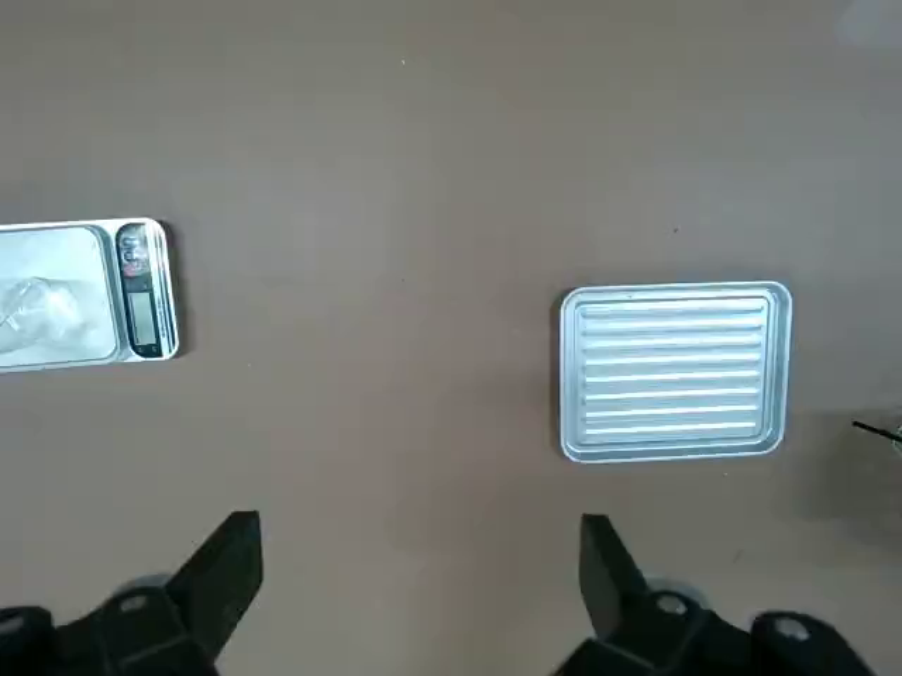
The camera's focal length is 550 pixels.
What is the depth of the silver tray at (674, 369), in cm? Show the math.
Actual span: about 25.9 cm
Edges: (559, 376), (787, 368)
Span in pixels = sqrt((787 - 559)^2 + (376 - 368)^2) = 228 px
Depth = focal length * actual span / span in pixels = 550 * 25.9 / 228 = 62.5 cm
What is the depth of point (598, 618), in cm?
11.9
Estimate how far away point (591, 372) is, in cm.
60.8
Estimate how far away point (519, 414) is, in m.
0.617
